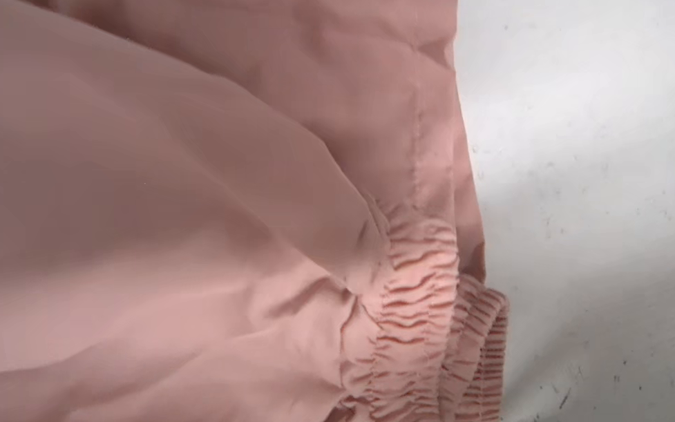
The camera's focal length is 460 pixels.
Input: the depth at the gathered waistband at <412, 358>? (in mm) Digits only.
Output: 191
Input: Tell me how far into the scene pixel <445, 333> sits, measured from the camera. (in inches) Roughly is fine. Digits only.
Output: 7
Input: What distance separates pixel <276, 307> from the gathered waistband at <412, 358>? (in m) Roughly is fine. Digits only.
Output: 0.06
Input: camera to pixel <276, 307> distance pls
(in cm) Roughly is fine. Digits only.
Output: 19
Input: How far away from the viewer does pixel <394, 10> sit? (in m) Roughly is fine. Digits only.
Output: 0.21
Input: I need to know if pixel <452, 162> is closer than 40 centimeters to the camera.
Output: Yes.
